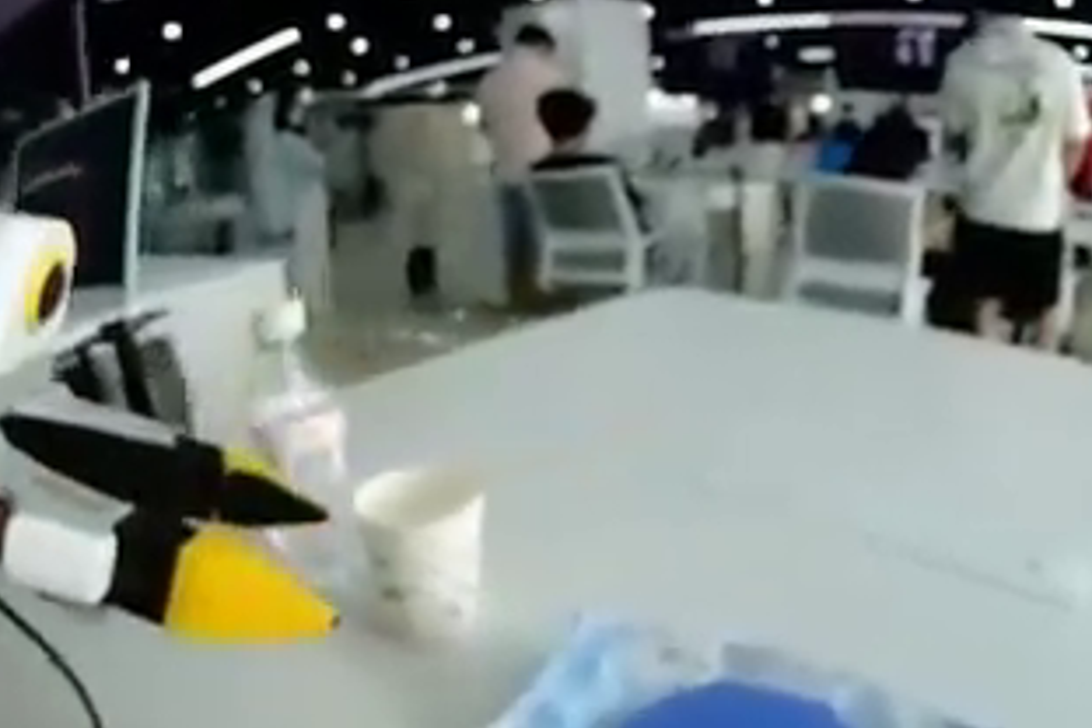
A person stands in front of the camera, facing it. Which of their hands, right or left, is farther from the bottle at <299, 428>?
Answer: left
Hit the bottle at <299, 428> from its right side, as seen in the image: would it move toward the picture's middle?
Answer: no
